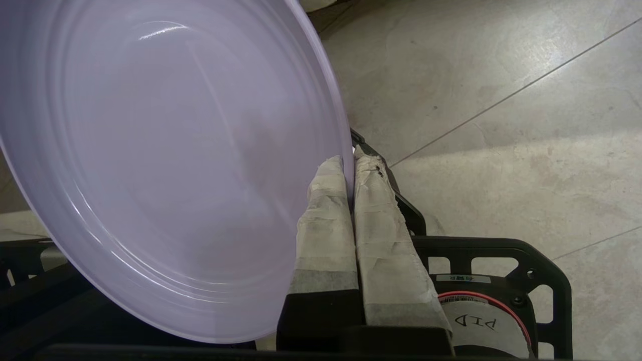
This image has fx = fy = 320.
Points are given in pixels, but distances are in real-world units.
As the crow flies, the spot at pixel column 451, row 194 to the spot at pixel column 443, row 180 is 3 cm.
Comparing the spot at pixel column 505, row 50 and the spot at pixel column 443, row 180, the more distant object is the spot at pixel column 443, row 180.
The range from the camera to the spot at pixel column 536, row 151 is 62 cm.
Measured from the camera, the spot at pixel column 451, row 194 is 69 cm away.
